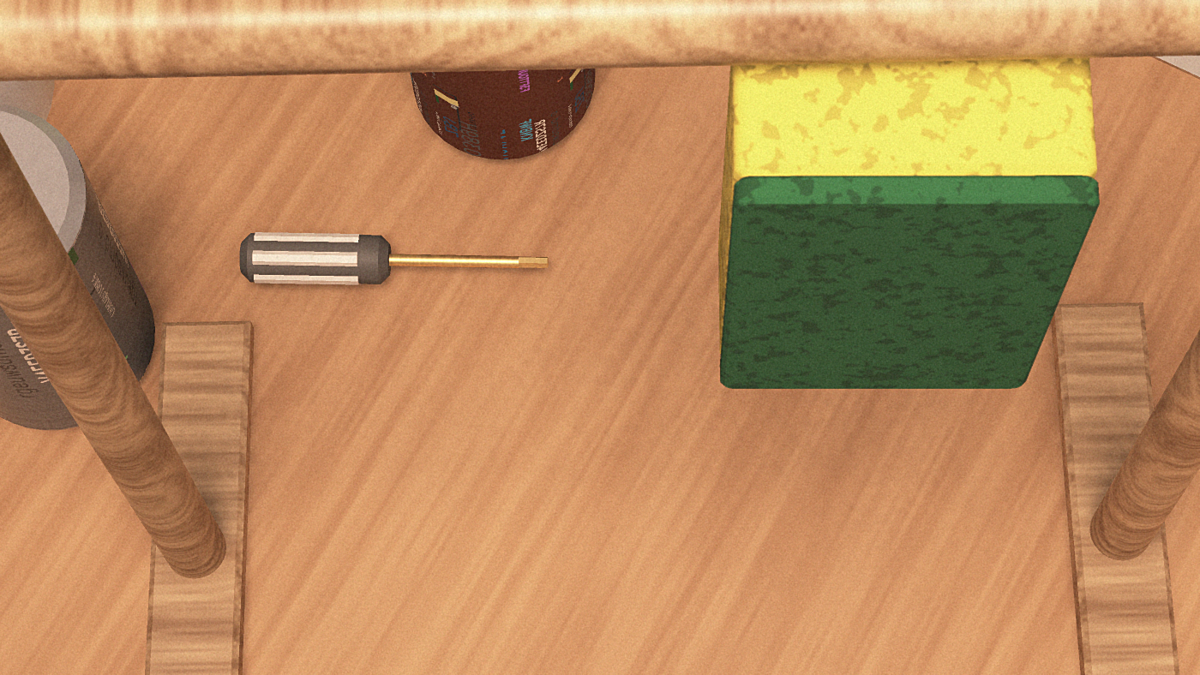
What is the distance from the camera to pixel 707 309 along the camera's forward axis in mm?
866

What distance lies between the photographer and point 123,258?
812mm

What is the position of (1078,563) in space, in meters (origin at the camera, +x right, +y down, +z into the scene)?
(0.155, 0.073, 0.821)

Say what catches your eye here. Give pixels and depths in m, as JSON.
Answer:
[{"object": "sponge", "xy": [900, 220], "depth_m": 0.495}]

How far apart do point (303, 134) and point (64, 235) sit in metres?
0.16

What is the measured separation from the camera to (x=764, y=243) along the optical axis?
0.51 metres

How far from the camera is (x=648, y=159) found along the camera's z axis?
88.6 centimetres

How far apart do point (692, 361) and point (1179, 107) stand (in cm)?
19.5

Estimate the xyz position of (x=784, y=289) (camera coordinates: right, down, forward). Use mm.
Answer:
(38, -10, 528)

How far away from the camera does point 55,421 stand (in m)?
0.84

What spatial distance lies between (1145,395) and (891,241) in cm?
35.9

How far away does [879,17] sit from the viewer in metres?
0.48

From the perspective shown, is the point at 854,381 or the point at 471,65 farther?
the point at 854,381

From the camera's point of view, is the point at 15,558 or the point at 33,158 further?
the point at 15,558

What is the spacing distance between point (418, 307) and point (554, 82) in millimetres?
92

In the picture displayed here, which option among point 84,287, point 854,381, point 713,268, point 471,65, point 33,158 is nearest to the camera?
point 471,65

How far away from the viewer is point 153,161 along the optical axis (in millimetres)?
889

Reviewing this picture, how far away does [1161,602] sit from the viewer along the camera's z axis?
81.5 centimetres
